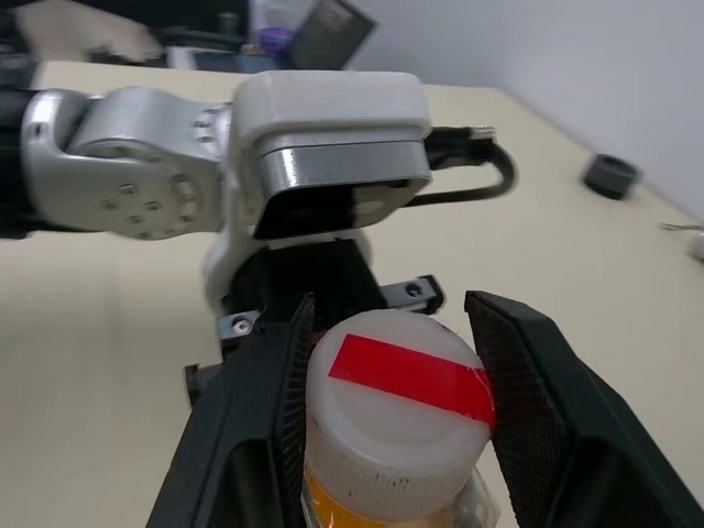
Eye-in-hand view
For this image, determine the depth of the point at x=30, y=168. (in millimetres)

162

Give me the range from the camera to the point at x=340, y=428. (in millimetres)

78

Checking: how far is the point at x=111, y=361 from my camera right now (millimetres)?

259

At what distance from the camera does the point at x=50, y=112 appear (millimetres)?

163

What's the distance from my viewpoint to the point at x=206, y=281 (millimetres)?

173

